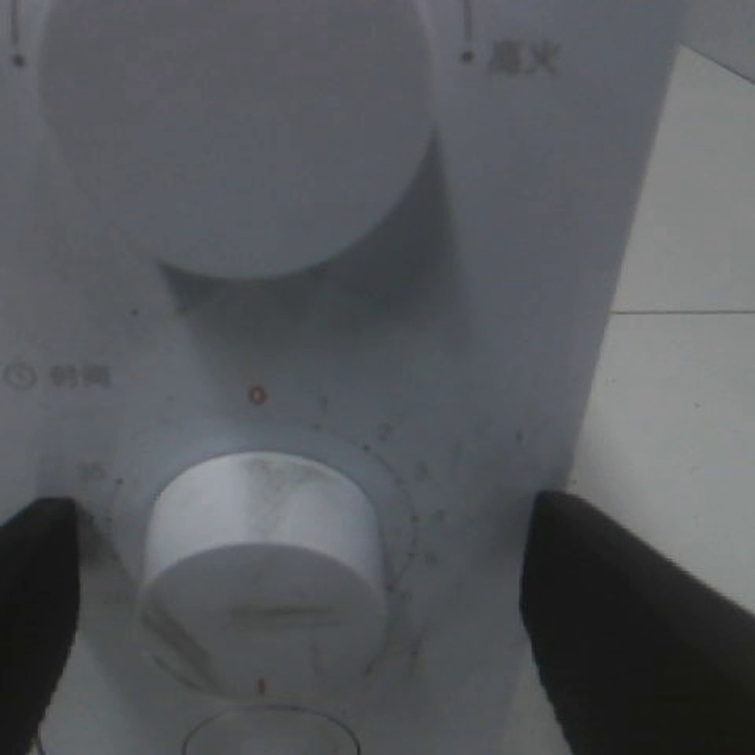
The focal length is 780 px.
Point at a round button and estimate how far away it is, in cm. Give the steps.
Location: (263, 732)
Edges: (192, 730), (349, 730)
Span in the image = 349 - 192 = 157 px
Physical span ≈ 3.0 cm
Depth = focal length · physical span / span in the image = 780 · 3.0 / 157 = 14.9 cm
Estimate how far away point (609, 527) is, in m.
0.104
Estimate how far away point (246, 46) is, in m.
0.069
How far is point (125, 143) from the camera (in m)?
0.074
